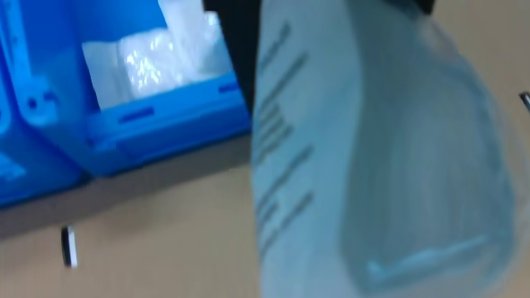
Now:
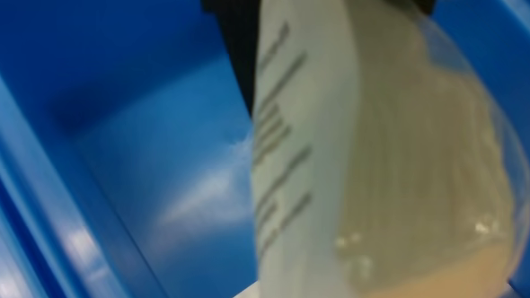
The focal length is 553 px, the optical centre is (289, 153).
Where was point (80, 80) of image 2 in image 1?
out of view
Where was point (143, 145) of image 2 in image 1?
out of view
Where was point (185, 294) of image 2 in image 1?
[88, 37]
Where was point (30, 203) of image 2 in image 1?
out of view
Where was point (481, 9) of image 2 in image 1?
out of view
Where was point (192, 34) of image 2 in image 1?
out of view
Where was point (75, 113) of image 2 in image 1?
out of view
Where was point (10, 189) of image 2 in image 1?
out of view
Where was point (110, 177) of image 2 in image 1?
out of view
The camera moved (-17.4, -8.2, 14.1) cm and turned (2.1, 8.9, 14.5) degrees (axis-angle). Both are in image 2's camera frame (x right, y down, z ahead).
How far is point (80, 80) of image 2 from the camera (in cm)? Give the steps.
Same point in image 1: out of view, so can't triangulate
Estimated depth: about 24.6 cm
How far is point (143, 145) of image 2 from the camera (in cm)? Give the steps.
Same point in image 1: out of view, so can't triangulate
Estimated depth: about 25.8 cm
